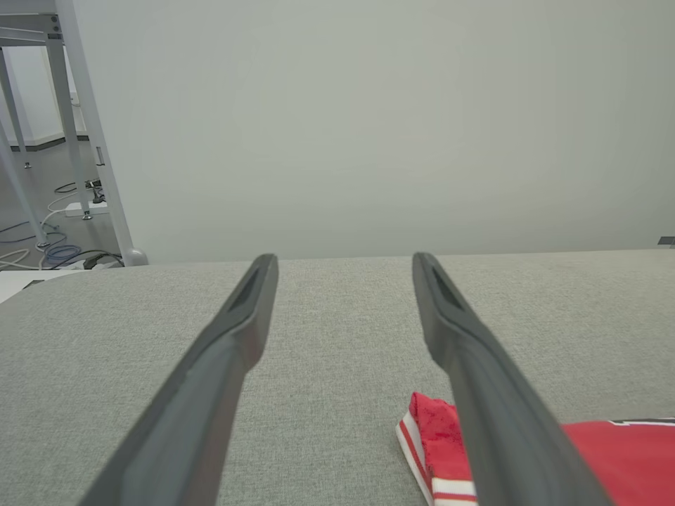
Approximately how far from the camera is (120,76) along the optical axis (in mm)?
547

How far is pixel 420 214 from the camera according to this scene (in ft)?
2.28

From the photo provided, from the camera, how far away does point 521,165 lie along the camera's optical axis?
647mm

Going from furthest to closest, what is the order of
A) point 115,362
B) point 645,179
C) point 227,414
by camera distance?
point 645,179, point 115,362, point 227,414

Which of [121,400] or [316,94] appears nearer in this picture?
[121,400]

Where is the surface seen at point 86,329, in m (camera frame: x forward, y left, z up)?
(0.331, 0.248, -0.076)

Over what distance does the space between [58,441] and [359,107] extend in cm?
57.3

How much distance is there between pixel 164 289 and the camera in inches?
15.56

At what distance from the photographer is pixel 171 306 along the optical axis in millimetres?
363

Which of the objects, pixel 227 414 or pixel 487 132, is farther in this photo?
pixel 487 132

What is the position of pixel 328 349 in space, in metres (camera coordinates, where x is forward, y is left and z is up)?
(0.309, 0.007, -0.086)

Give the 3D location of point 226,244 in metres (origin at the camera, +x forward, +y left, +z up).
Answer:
(0.716, 0.232, 0.020)

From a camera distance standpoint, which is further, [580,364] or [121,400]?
[580,364]

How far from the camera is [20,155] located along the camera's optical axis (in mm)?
2181

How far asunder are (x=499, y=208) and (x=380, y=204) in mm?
242

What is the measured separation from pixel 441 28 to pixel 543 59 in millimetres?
184

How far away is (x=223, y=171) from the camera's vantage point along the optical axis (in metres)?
0.64

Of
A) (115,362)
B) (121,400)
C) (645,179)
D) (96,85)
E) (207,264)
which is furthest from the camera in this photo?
(645,179)

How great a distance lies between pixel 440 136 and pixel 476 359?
612mm

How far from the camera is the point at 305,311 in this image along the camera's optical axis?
14.01 inches

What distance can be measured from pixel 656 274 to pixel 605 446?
0.35m

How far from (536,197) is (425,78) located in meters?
0.33

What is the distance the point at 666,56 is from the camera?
55.3 centimetres
